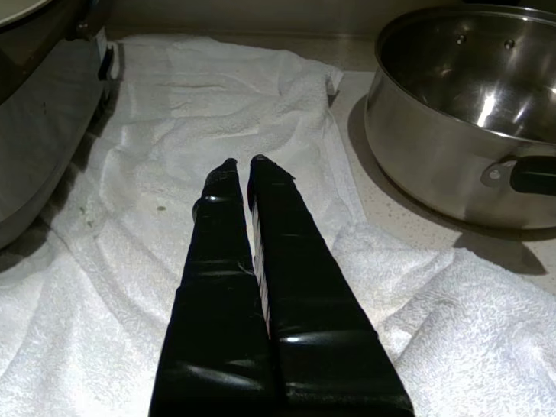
Query: Please compute the straight-line distance between the empty steel pan at (517, 111) and the white towel at (195, 147). [millimeters] A rough figure will do. Digits only.
Result: 345
Query: is the camera less than 240 mm away from the empty steel pan at (517, 111)
Result: no
Query: How far is the spot at (14, 26) from the spot at (385, 31)? [millimeters] A rough figure will do. Digits only.
Result: 344
